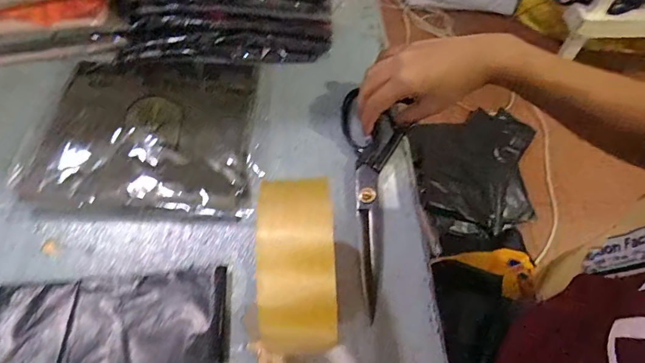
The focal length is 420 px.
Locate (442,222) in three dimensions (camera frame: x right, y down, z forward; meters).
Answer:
(0.298, 0.102, 1.033)

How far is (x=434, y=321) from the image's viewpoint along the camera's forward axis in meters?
0.358

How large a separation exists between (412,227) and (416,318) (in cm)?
8.6

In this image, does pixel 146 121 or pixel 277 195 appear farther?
pixel 146 121

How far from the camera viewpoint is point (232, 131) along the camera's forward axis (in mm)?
450

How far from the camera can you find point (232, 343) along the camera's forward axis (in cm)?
34.5

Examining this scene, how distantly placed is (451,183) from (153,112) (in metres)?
0.836

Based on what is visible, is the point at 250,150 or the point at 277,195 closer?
the point at 277,195

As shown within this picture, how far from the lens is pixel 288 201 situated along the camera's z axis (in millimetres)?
287

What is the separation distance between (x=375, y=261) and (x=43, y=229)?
1.039 feet

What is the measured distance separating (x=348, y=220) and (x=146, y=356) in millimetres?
206

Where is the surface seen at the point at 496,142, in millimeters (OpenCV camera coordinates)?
(493, -110, 1184)

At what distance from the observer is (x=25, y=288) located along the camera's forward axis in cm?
35.9

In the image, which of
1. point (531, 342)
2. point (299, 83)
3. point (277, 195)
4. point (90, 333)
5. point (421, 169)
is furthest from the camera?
point (421, 169)

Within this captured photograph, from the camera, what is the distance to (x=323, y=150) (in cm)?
44.6

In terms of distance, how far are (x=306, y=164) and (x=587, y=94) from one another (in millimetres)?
271

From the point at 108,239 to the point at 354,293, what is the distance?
0.761 feet

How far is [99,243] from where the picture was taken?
1.268 feet

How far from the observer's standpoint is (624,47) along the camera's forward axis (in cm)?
133.9

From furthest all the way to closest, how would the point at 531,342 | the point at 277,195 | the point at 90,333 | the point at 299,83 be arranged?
the point at 299,83 > the point at 531,342 > the point at 90,333 > the point at 277,195

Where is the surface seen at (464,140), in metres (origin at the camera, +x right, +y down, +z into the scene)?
(0.397, -0.113, 1.164)

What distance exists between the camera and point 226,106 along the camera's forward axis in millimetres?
464

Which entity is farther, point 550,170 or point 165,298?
point 550,170
